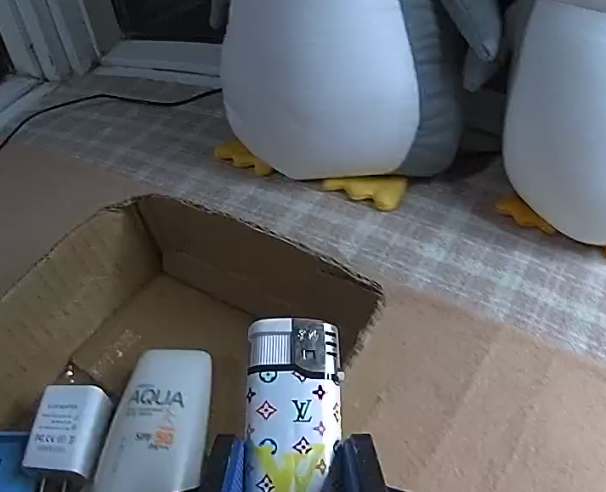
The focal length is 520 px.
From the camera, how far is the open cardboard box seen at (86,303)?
~27.6 centimetres

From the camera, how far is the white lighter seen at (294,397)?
~11.2 centimetres

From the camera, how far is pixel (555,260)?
~29.4 centimetres

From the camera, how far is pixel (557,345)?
~25.2 centimetres

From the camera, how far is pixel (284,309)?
~26.2 centimetres

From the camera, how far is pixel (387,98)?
~30.2 centimetres

